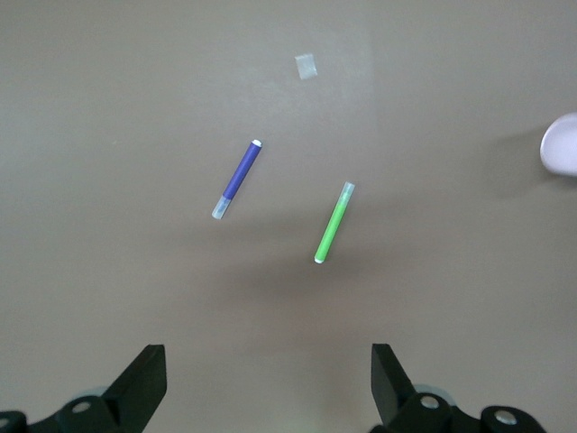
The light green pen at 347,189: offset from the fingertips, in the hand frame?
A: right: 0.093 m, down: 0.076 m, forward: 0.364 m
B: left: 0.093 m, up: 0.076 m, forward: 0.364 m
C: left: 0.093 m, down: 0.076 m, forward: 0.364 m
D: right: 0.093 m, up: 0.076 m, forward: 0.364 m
D
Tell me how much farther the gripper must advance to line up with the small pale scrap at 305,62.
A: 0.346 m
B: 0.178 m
A
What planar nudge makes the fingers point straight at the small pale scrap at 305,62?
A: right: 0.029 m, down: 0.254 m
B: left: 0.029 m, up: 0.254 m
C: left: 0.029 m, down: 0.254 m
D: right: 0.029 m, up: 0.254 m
D
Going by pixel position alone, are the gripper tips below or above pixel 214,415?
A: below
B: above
B
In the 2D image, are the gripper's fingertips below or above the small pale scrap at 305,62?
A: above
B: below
B
